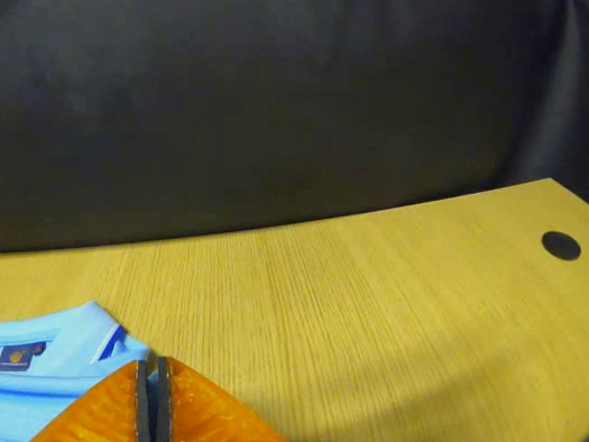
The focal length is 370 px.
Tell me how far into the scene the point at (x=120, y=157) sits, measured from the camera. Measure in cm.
28.2cm
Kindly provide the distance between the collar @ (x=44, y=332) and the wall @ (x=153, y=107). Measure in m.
0.234m
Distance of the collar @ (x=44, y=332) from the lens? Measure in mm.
223mm
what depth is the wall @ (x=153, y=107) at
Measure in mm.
268mm
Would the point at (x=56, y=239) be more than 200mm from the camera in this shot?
Yes
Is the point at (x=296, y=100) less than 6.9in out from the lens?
No
